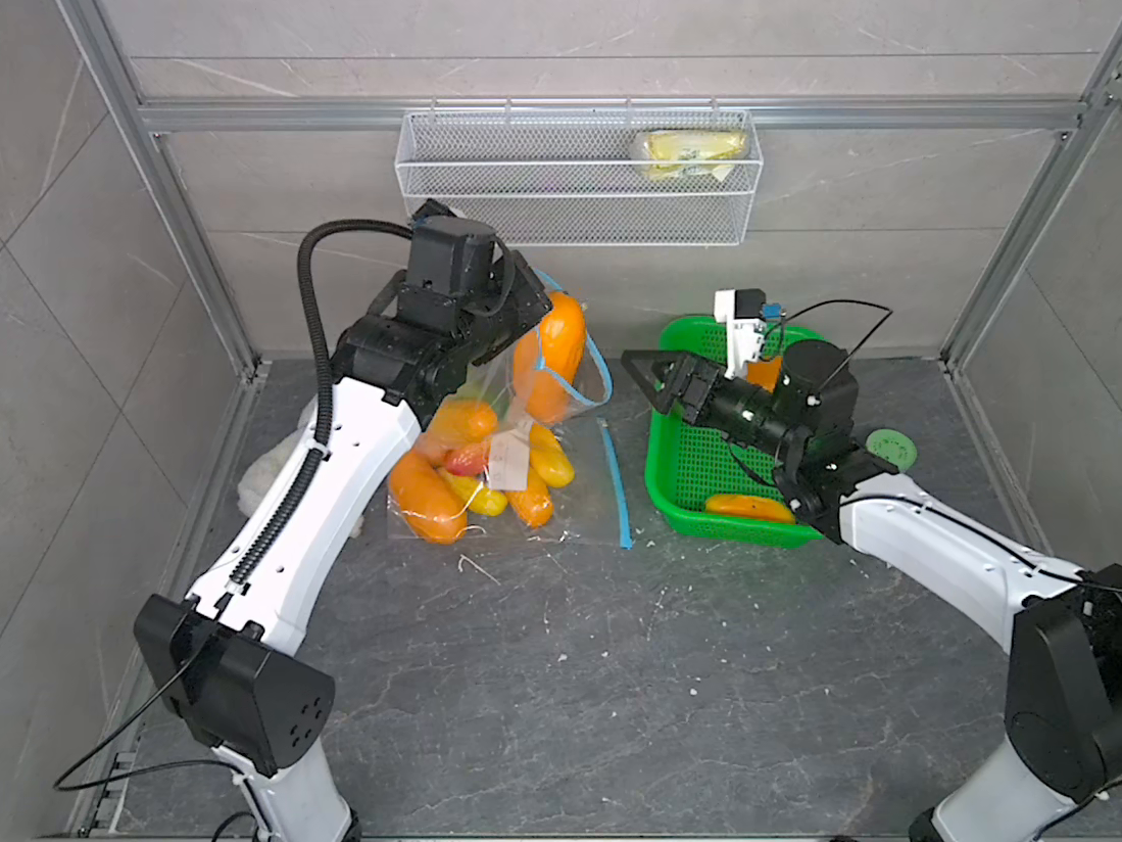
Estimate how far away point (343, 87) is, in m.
0.928
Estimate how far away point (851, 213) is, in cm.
106.3
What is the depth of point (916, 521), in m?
0.580
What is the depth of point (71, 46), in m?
0.848
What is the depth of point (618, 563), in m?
0.994
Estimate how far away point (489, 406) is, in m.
0.851
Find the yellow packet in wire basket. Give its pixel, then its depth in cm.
(657, 144), 87.3 cm
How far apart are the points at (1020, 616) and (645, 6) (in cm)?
73.5
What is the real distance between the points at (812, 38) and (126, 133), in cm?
85.2
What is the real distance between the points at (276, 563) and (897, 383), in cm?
105.1
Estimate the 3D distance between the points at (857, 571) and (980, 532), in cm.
45.3
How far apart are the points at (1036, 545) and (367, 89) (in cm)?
110.3
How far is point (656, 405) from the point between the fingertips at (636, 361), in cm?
9.2
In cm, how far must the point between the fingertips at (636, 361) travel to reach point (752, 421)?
14.9
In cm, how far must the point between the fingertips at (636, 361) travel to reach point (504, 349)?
16.8
